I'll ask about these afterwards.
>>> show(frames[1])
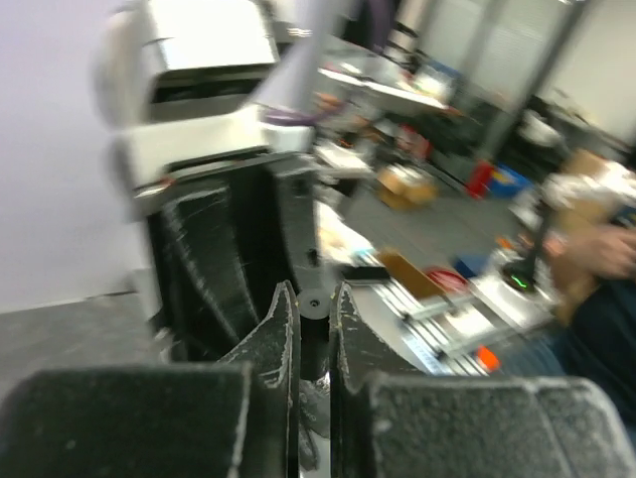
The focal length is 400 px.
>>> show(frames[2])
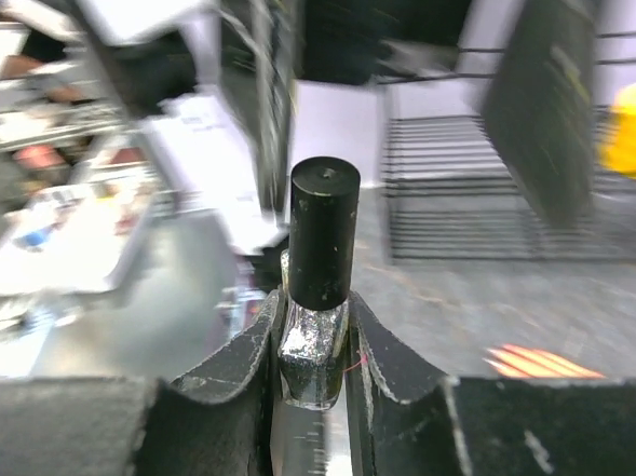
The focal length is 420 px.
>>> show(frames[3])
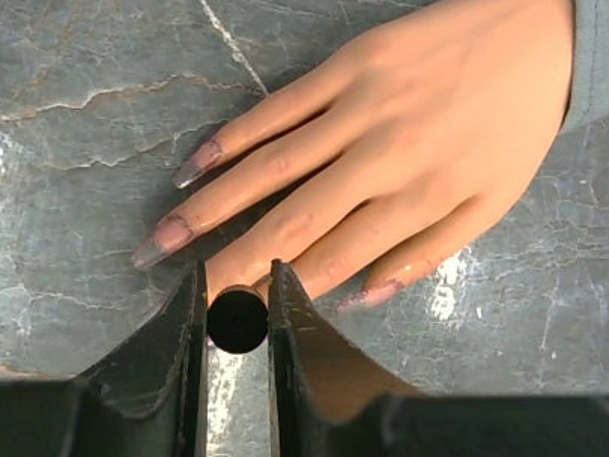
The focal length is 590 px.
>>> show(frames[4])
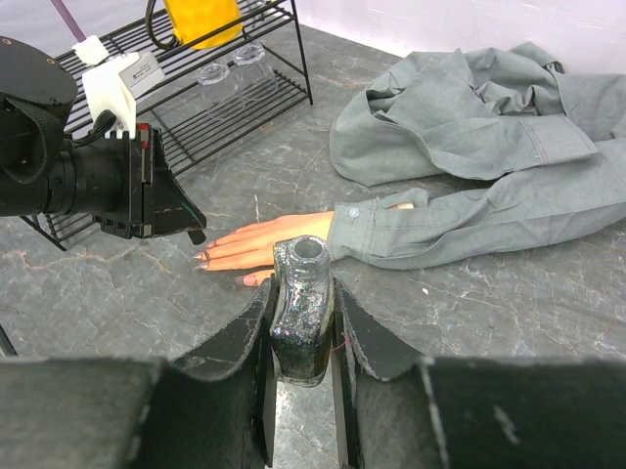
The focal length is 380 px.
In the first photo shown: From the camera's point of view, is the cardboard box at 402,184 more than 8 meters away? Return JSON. {"value": false}
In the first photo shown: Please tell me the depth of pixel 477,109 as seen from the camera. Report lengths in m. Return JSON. {"value_m": 3.87}
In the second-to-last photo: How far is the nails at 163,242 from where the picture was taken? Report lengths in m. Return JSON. {"value_m": 0.20}
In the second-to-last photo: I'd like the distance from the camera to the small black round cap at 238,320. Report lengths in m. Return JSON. {"value_m": 0.15}
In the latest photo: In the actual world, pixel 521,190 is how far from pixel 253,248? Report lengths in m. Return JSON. {"value_m": 0.30}
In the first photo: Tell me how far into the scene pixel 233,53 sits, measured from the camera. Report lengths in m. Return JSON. {"value_m": 0.12}
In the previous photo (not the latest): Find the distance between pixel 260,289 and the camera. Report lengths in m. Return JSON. {"value_m": 0.20}
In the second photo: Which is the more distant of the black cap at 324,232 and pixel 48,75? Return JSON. {"value": "pixel 48,75"}
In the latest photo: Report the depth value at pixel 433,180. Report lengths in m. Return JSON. {"value_m": 0.49}
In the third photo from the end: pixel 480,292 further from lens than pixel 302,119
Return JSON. {"value": false}
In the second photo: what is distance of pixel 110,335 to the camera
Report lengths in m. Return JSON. {"value_m": 0.68}
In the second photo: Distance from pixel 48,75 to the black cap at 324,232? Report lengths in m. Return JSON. {"value_m": 0.77}
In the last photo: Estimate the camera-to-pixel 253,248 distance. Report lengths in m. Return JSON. {"value_m": 0.44}
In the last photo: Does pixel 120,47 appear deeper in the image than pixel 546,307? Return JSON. {"value": true}
